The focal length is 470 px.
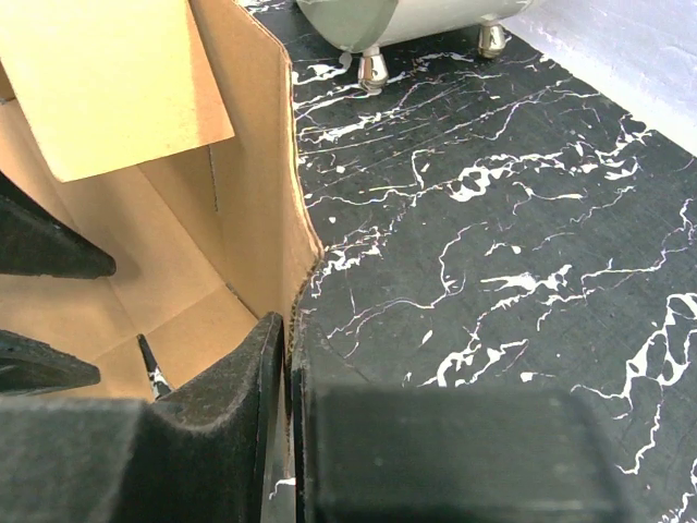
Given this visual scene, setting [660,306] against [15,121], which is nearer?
[660,306]

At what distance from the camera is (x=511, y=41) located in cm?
47.2

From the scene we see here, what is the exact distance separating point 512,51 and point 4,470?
1.690 ft

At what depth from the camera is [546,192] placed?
36.1 centimetres

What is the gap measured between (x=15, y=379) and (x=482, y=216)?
0.961 feet

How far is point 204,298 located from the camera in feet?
0.92

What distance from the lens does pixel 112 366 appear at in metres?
0.25

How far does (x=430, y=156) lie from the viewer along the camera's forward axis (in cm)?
37.2

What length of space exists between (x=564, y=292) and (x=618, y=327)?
0.04 m

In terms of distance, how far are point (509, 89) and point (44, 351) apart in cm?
40.7

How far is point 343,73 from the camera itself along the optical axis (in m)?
0.42

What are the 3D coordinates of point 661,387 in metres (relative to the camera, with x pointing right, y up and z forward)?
(0.179, -0.072, 0.283)

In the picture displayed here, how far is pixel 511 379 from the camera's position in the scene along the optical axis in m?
0.28

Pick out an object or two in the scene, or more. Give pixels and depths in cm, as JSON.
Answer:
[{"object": "paper box", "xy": [255, 197], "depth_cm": 17.0}]

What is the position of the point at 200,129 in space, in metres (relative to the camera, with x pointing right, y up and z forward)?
(-0.046, 0.041, 0.145)

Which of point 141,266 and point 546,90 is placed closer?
point 141,266

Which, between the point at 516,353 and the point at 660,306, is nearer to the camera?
the point at 516,353

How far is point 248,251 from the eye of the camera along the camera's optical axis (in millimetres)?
213
